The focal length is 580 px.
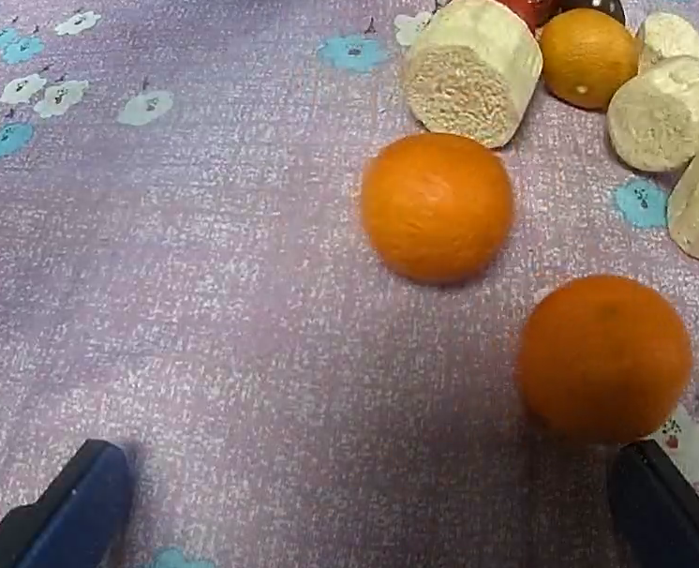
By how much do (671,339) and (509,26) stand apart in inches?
3.64

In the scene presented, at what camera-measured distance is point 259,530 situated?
104 mm

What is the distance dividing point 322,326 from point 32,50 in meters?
0.177

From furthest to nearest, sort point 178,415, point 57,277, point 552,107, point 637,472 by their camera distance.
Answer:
1. point 552,107
2. point 57,277
3. point 178,415
4. point 637,472

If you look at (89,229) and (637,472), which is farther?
(89,229)

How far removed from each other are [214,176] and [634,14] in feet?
0.592

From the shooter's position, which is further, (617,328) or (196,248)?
(196,248)

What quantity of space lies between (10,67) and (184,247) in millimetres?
133

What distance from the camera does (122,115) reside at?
171mm

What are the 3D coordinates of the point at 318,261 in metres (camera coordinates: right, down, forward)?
(-0.008, -0.005, 0.138)

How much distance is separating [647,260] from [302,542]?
0.108 m

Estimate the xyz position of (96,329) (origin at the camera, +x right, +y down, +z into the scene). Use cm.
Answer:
(-6.1, 1.1, 12.9)

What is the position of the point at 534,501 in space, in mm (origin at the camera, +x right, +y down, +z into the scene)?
(37, 44, 105)

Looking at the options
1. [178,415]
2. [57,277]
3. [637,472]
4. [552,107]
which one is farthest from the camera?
[552,107]

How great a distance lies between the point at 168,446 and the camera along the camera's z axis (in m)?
0.114

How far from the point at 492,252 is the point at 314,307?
0.137 ft

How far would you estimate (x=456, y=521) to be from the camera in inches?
4.09

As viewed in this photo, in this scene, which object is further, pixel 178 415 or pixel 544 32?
pixel 544 32

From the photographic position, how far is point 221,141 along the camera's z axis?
0.162m

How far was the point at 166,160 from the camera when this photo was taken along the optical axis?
0.158 m

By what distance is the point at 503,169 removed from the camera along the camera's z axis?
0.397ft

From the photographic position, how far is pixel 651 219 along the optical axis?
14.3 cm

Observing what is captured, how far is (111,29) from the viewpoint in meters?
0.201
